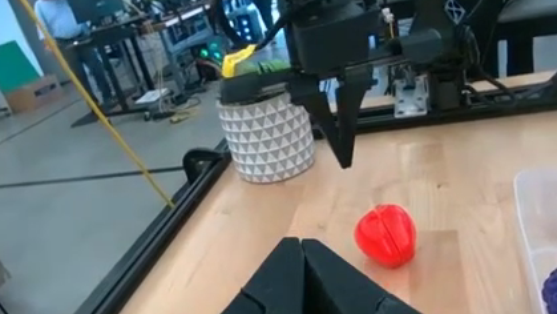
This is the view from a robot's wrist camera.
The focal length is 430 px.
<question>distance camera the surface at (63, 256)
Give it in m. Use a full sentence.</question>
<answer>In camera coordinates, the surface at (63, 256) has a depth of 2.301 metres.</answer>
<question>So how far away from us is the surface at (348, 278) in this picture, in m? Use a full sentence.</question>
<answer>Measured from the camera, the surface at (348, 278) is 0.081 metres away.</answer>
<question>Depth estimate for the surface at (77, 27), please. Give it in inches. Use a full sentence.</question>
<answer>The distance from the camera to the surface at (77, 27) is 166.0 inches.</answer>
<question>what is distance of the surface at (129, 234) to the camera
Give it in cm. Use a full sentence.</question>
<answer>From the viewpoint of this photo, the surface at (129, 234) is 234.8 centimetres away.</answer>
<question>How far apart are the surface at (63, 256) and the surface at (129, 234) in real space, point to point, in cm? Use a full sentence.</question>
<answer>Measured in 3D, the distance from the surface at (63, 256) to the surface at (129, 234) is 38.0 centimetres.</answer>
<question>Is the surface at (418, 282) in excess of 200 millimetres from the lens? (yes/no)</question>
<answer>yes</answer>
